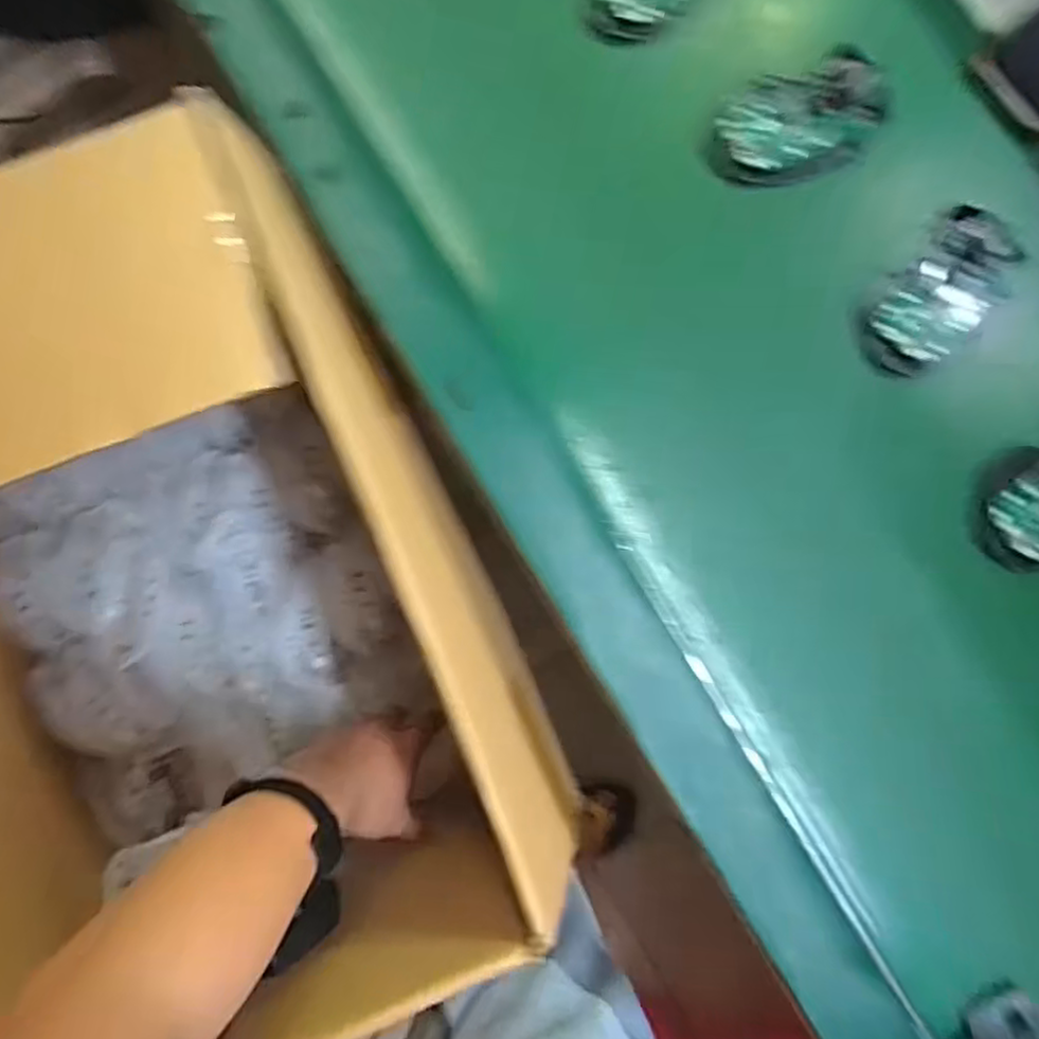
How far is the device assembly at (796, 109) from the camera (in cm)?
46.4
